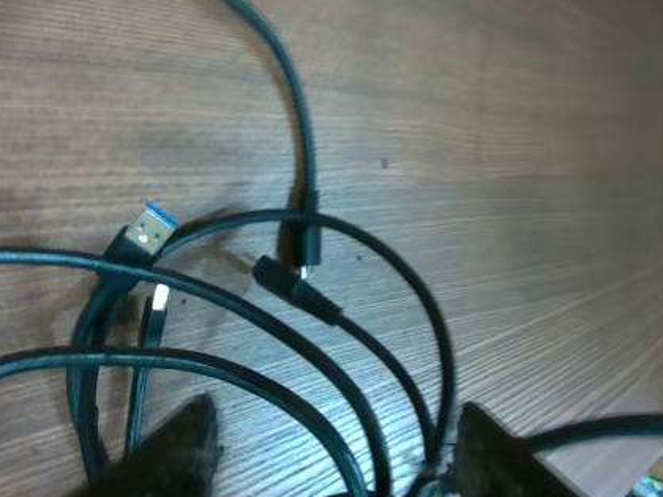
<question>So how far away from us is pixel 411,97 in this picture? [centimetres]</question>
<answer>30.1 cm</answer>
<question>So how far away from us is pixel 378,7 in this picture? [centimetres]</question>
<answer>27.6 cm</answer>
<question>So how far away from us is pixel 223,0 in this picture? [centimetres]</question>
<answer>22.0 cm</answer>
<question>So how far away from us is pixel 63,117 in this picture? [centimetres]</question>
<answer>18.6 cm</answer>
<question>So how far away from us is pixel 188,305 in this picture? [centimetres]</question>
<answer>22.5 cm</answer>
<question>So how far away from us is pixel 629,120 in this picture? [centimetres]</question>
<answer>50.4 cm</answer>
